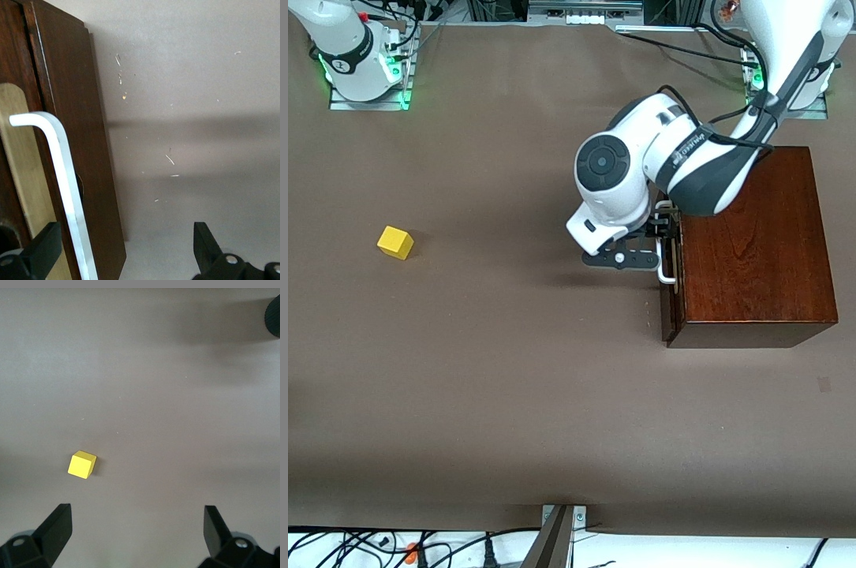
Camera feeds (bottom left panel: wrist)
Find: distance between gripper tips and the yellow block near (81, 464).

The distance from the fingertips to the yellow block near (81, 464) is 426 mm.

